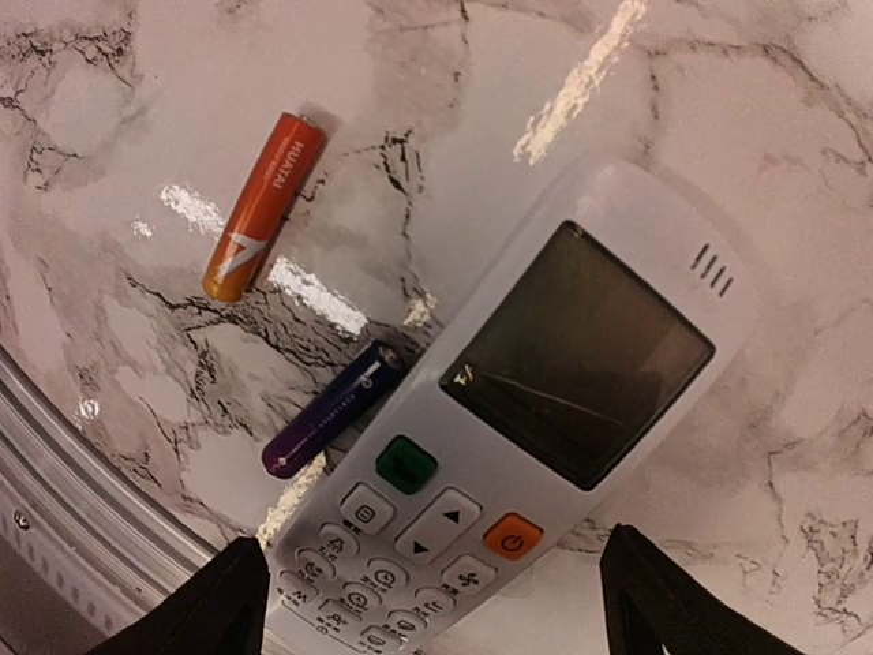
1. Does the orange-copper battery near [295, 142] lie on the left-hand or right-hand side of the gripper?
left
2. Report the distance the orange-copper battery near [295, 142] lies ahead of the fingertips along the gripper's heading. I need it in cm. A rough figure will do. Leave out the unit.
3
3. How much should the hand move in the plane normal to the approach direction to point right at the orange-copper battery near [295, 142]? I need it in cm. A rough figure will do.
left 3, then up 8
